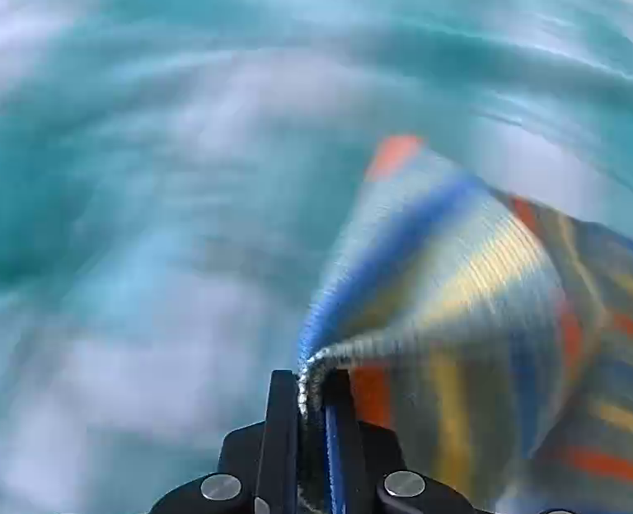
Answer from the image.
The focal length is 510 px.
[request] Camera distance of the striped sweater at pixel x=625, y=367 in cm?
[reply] 24.3 cm
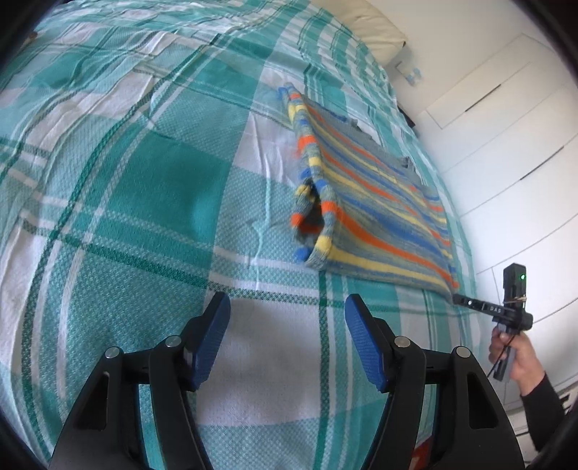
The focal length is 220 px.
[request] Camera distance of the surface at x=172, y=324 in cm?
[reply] 9.0 cm
